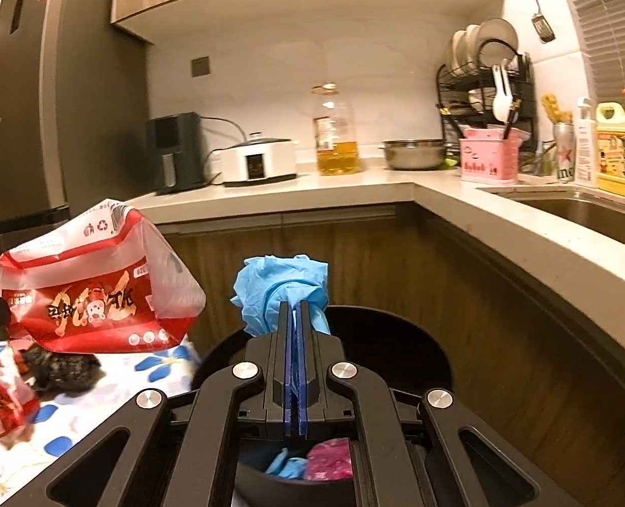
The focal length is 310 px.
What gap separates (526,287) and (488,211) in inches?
4.58

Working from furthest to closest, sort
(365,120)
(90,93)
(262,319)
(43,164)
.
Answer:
1. (365,120)
2. (90,93)
3. (43,164)
4. (262,319)

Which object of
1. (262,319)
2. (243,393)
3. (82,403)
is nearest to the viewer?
(243,393)

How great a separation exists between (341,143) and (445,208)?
60.4 cm

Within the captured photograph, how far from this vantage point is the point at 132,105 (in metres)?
1.022

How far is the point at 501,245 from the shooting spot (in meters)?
0.340

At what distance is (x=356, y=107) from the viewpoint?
1194 millimetres

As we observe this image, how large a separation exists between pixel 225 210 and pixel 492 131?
27.13 inches

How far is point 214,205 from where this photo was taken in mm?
750

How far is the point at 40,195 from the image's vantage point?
61.3 cm

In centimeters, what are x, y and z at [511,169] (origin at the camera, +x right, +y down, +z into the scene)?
(48.4, -19.3, 60.6)

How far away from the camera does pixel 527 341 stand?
1.034ft

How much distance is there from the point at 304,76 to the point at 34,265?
4.169ft

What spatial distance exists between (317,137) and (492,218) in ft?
2.640

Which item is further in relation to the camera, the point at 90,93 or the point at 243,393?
the point at 90,93

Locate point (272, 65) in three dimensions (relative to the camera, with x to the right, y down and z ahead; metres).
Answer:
(-0.161, -0.806, 1.132)

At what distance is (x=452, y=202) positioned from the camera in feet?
1.606

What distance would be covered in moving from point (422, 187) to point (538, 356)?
17.61 inches

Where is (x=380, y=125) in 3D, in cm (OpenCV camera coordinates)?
(29.7, -54.6, 121.8)

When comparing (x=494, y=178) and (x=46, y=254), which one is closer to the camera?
(x=46, y=254)

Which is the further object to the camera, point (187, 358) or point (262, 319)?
point (187, 358)

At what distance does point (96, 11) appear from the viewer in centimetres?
63.5

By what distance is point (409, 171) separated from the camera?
1033mm
